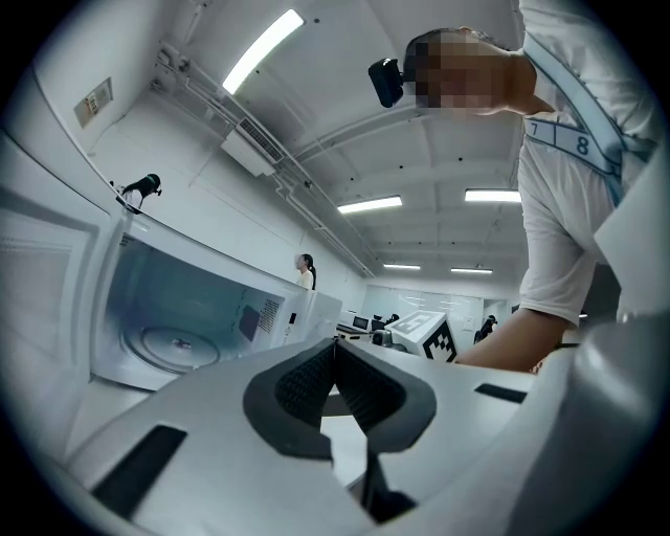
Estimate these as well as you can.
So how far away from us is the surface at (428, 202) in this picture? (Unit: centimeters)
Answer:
308cm
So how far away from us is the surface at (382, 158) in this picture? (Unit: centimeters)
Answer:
245cm
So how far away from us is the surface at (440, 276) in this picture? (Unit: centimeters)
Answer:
492cm
